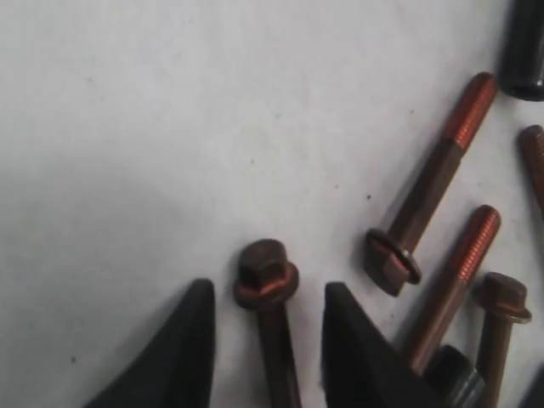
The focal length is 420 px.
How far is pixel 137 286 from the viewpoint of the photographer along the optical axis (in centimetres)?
11.3

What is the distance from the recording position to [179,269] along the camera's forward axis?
0.117 metres

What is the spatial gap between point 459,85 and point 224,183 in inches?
3.10

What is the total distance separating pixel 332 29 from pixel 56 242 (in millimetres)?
90

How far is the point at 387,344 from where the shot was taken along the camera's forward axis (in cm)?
9.4

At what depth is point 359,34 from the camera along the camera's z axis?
0.119m

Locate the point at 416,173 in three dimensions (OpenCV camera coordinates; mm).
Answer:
(45, -4, 134)

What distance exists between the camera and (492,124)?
142mm

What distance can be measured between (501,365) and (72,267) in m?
0.141

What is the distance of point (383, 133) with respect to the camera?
128 mm

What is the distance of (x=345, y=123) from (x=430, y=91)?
0.030 metres

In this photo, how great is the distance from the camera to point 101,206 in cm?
10.7

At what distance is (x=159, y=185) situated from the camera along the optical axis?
113 millimetres

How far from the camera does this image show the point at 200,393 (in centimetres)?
10.2

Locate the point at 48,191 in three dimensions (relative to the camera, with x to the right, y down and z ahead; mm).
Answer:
(-53, 1, 103)

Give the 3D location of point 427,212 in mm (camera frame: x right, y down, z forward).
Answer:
(47, 8, 130)

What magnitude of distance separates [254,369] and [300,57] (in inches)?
3.60

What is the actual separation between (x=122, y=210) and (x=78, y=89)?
0.031 metres

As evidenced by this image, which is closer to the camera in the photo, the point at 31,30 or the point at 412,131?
the point at 31,30
